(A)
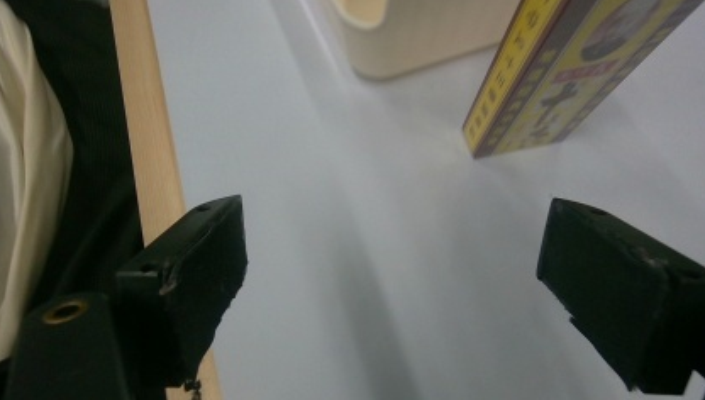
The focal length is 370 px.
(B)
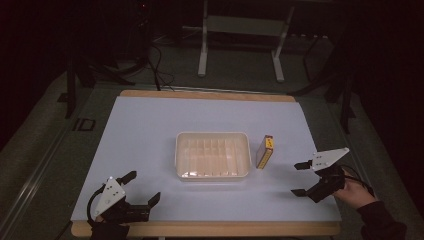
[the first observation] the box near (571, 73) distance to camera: 15.8 cm
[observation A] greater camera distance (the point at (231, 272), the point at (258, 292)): The point at (258, 292)
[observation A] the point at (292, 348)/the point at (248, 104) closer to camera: The point at (292, 348)
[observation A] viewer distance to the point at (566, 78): 16.1 cm
